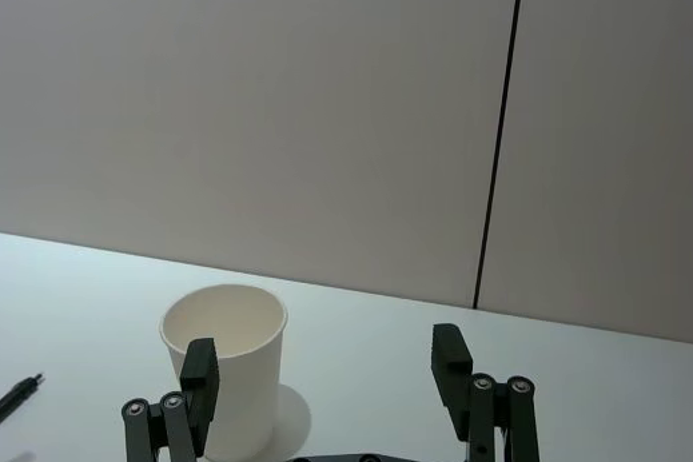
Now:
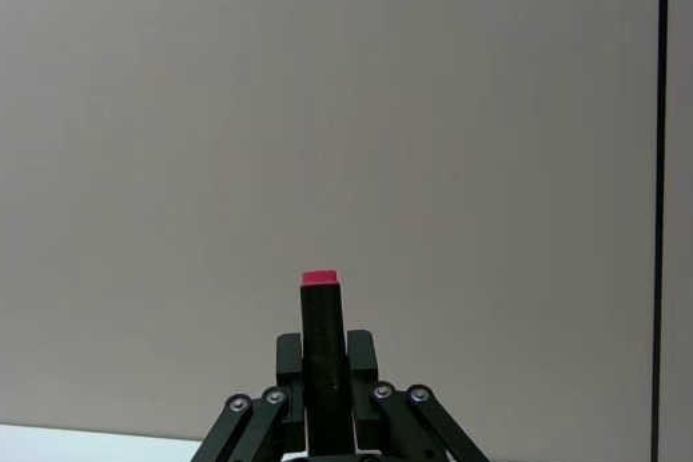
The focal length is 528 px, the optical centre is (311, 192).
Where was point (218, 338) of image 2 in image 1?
[205, 182]
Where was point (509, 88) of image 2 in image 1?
[429, 26]
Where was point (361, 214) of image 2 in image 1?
[322, 99]
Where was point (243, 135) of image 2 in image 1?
[251, 31]
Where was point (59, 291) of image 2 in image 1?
[90, 131]
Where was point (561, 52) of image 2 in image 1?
[463, 8]
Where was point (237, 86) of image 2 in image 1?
out of view
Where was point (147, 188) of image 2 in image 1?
[175, 60]
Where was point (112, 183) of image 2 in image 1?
[149, 52]
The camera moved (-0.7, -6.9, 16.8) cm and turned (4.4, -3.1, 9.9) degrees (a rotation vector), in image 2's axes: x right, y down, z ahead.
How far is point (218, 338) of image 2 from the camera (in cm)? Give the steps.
In image 1: (205, 182)
Lens distortion: small
Without the rotation = (205, 182) rotated by (-4.4, 3.1, -9.9) degrees = (237, 238)
Parallax in y = 238 - 338 = -100 px
Pixels from centre = 238 - 192 = 46 px
Depth = (focal length * move down - pixels from centre * move ahead) / parallax = (528 * (-6.9) - 46 * 16.8) / (-100) = (-3643.2 - 772.8) / (-100) = -4416 / (-100) = 44.2 cm
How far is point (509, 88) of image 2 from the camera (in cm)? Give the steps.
In image 1: (429, 26)
Lens distortion: small
Without the rotation = (429, 26) rotated by (-4.4, 3.1, -9.9) degrees = (430, 48)
Parallax in x = 430 - 509 = -79 px
Pixels from centre = 430 - 311 = 119 px
Depth = (focal length * move right - pixels from centre * move ahead) / parallax = (528 * (-0.7) - 119 * 16.8) / (-79) = (-369.6 - 1999.2) / (-79) = -2368.8 / (-79) = 30.0 cm
